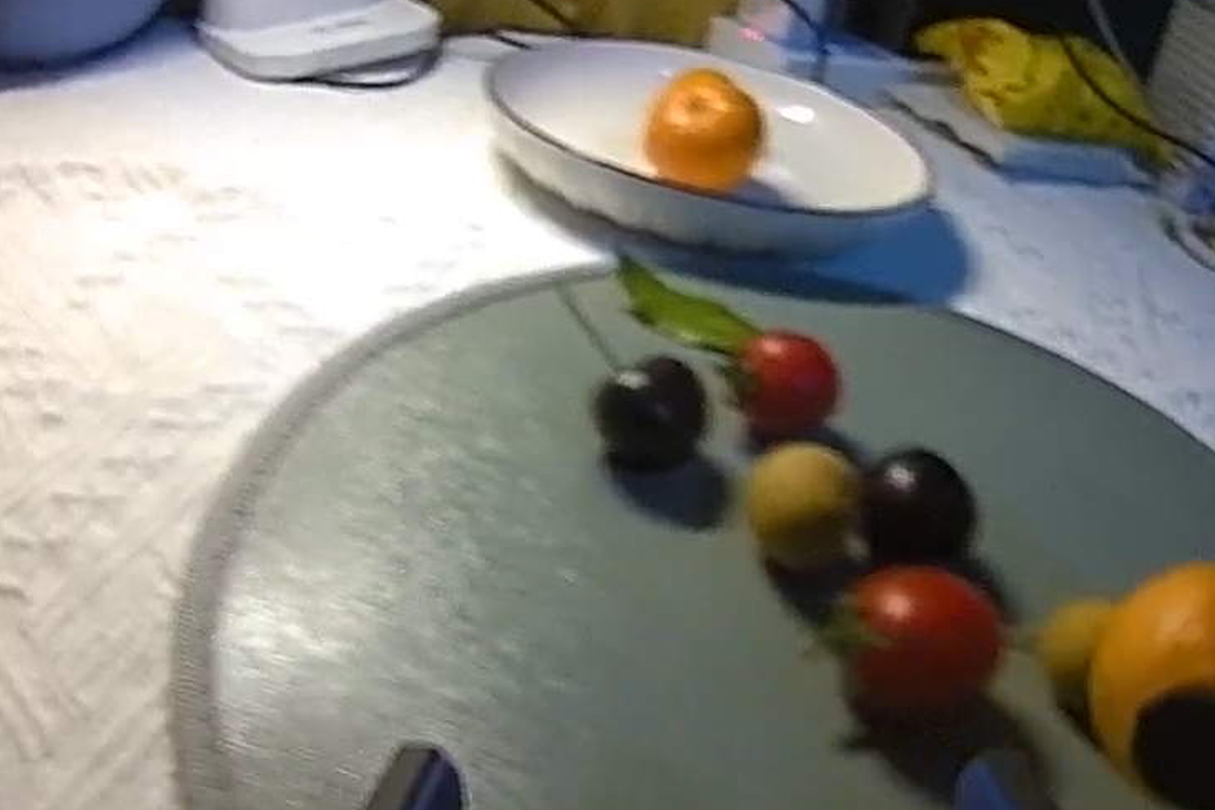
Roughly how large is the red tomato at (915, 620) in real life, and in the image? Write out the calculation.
True span: about 2.8 cm
Endpoints: (900, 568), (943, 711)
Span in pixels = sqrt((943 - 900)^2 + (711 - 568)^2) = 149 px
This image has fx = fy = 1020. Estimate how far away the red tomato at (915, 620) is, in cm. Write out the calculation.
Distance = focal length * true span / span in pixels = 1020 * 2.8 / 149 = 19.2 cm
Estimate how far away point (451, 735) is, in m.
0.171
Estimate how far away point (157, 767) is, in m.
0.151
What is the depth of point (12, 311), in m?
0.226
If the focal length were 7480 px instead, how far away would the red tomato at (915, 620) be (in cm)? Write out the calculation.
Distance = focal length * true span / span in pixels = 7480 * 2.8 / 149 = 140.6 cm
